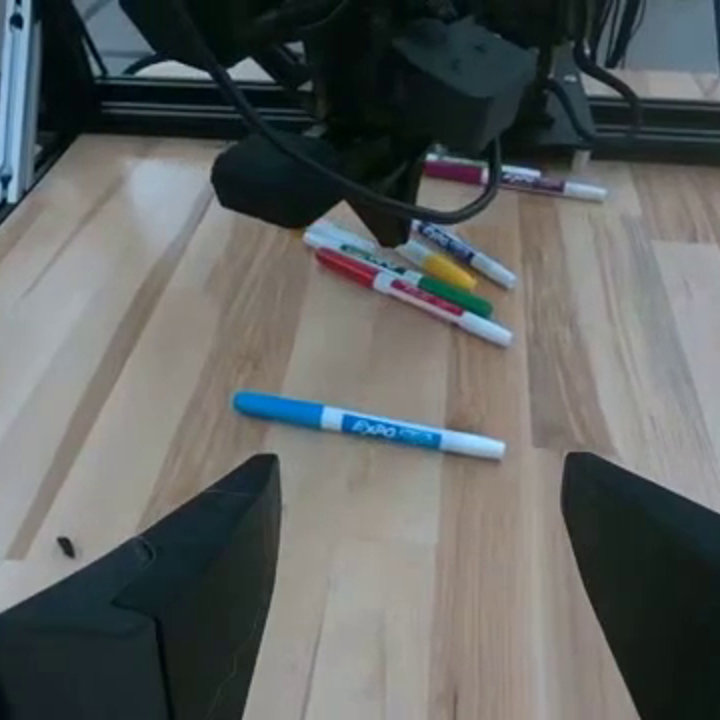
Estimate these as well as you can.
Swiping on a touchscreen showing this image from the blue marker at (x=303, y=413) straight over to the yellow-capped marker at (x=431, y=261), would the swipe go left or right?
right
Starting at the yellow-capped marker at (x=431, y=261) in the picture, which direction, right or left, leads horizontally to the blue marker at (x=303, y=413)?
left
